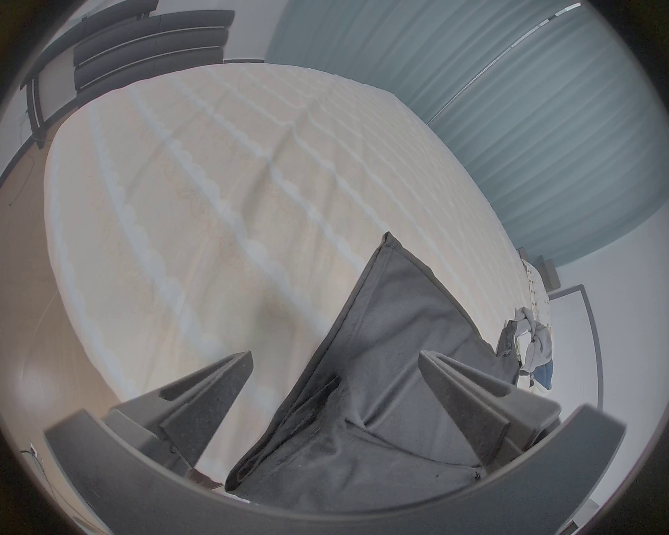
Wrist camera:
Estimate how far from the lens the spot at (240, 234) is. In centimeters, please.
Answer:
14.3cm
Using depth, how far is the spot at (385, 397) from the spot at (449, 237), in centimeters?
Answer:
33.1cm
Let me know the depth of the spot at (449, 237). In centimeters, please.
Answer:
33.8cm
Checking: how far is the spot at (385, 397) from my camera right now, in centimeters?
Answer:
14.6cm
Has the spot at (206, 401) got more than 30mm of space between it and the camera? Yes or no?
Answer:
Yes
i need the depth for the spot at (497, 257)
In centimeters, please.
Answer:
51.5cm
